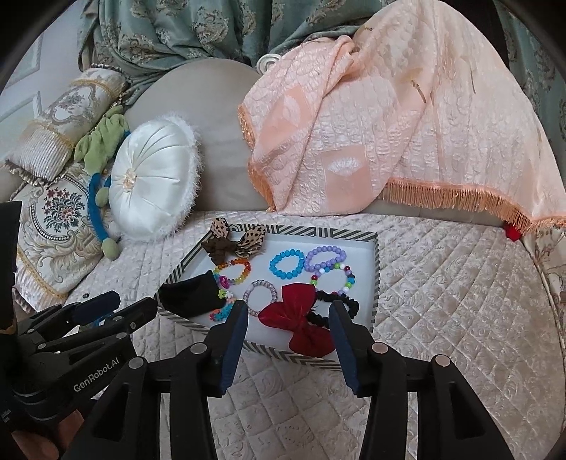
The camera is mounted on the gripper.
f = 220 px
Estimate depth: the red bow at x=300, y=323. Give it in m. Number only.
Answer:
0.253
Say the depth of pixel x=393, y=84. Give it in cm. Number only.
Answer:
32.4
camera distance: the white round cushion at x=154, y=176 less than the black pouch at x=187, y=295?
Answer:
No.
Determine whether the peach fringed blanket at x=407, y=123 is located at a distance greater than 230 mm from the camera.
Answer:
Yes.
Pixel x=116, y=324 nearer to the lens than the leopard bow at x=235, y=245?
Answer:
Yes.
